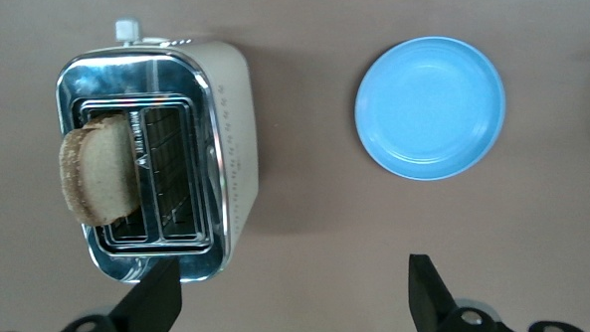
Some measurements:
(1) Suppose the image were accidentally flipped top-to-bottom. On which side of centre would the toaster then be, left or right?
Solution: left
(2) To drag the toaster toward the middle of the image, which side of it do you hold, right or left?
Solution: right
